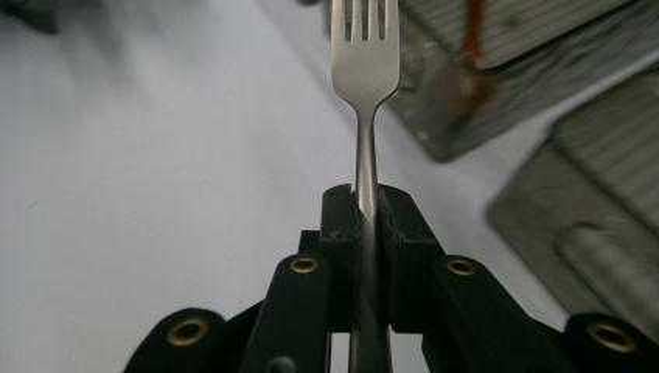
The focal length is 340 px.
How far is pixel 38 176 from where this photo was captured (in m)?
0.22

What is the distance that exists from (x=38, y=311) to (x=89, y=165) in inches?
3.61

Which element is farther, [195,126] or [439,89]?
[195,126]

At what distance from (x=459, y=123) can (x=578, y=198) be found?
0.06 metres

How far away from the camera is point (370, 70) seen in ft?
0.44

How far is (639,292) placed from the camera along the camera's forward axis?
0.407 feet

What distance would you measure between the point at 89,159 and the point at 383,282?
0.757 ft

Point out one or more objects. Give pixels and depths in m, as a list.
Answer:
- fork (364, 70): 0.134 m

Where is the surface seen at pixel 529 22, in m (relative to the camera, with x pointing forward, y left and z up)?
(0.261, -0.156, 0.128)

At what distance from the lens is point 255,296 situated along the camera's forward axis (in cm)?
17.9

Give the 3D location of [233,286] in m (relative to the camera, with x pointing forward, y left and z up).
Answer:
(0.182, 0.051, -0.054)

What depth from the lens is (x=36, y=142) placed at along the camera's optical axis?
235 millimetres

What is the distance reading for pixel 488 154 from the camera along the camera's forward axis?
8.21 inches

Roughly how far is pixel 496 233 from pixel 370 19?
0.13 m

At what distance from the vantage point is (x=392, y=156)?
0.696ft

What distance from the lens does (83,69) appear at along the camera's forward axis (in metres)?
0.27

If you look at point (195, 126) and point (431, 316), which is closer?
point (431, 316)

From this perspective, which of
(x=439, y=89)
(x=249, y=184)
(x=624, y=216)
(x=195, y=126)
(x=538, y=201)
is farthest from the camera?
(x=195, y=126)
